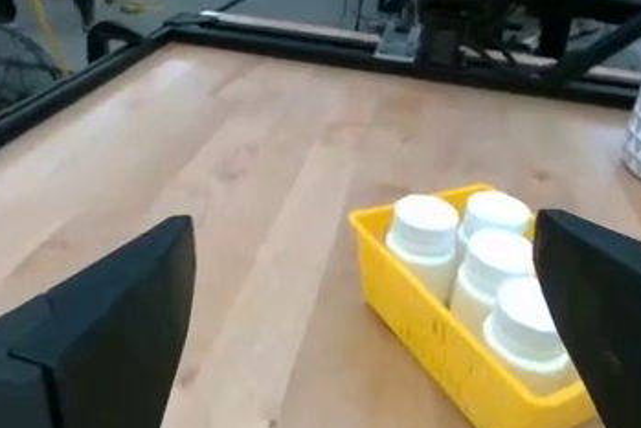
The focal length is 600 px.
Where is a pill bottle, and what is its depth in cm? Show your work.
Pixel: (421, 237)
Edge pixels: (385, 245), (453, 250)
Size in pixels = sqrt((453 - 385)**2 + (250 - 245)**2) = 68 px
True size ~ 3.9 cm
Distance = focal length * true size / size in pixels = 600 * 3.9 / 68 = 34.4 cm
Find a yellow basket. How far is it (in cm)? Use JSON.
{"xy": [518, 417], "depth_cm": 27.0}
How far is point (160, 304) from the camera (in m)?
0.087
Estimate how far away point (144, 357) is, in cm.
8.1
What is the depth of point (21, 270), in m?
0.389
